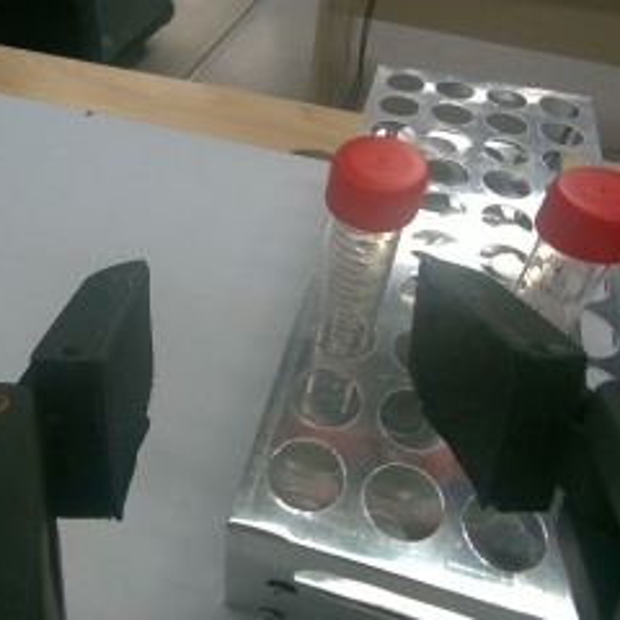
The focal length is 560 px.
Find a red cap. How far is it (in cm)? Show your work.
Location: (378, 179)
Edges: (366, 231), (387, 138)
Span in pixels = √((387 − 366)² + (231 − 138)²) = 95 px
True span ≈ 2.1 cm
Depth = focal length × true span ÷ span in pixels = 560 × 2.1 ÷ 95 = 12.4 cm
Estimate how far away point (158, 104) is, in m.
0.429
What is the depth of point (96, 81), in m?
0.449
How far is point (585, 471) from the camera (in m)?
0.073
